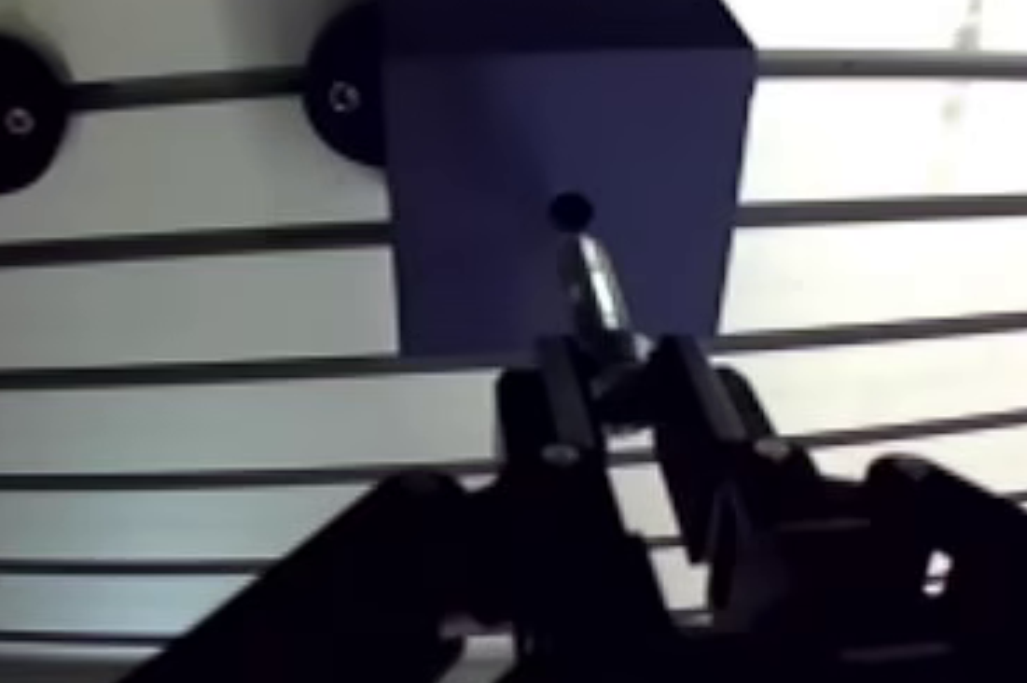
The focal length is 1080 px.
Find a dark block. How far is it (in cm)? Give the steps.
Location: (569, 57)
Opposite edges: (391, 148), (741, 142)
Size in pixels = √((741 - 391)² + (148 - 142)²) = 350 px
True size ≈ 7.2 cm
Depth = focal length · true size / size in pixels = 1080 · 7.2 / 350 = 22.2 cm
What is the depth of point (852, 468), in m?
0.382
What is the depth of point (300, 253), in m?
0.313
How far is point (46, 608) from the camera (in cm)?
41.5
